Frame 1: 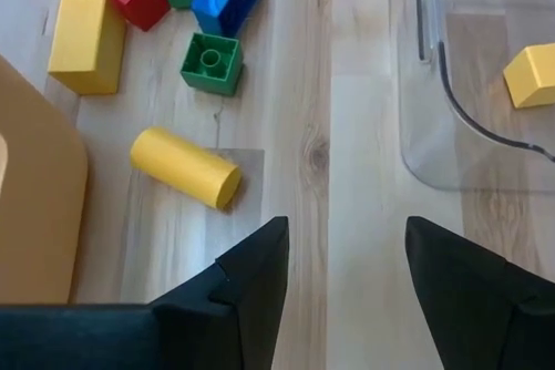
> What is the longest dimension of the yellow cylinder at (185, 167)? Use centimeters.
6.9 cm
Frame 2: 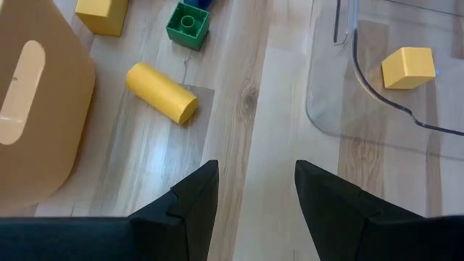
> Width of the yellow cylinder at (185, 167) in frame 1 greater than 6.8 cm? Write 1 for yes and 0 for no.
0
